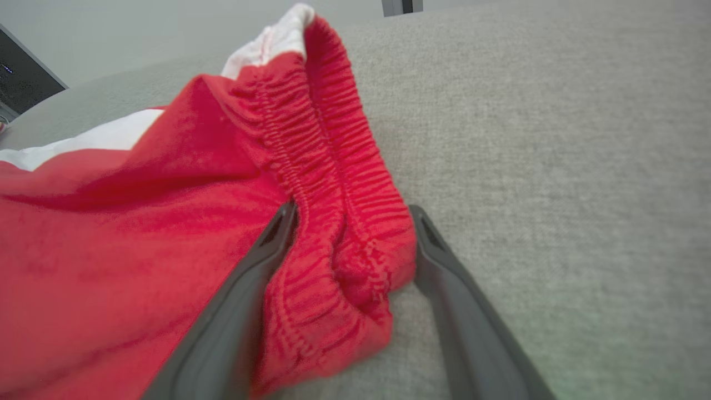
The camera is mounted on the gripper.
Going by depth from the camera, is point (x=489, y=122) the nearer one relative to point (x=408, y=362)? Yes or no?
no
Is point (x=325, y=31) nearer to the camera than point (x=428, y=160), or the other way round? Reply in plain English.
I'd say point (x=325, y=31).
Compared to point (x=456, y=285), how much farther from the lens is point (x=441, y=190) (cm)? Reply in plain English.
Point (x=441, y=190) sits 2.9 cm further back.
